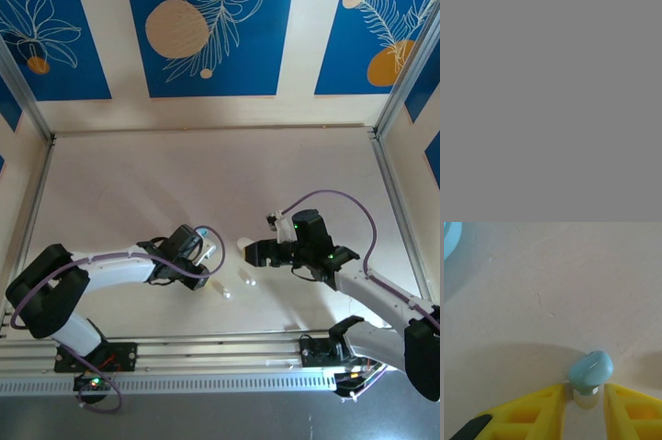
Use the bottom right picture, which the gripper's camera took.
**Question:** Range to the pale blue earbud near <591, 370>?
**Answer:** That's 9 cm.

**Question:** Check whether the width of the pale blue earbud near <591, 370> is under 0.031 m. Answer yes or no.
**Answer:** yes

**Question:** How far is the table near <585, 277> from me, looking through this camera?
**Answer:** Somewhere near 9 cm.

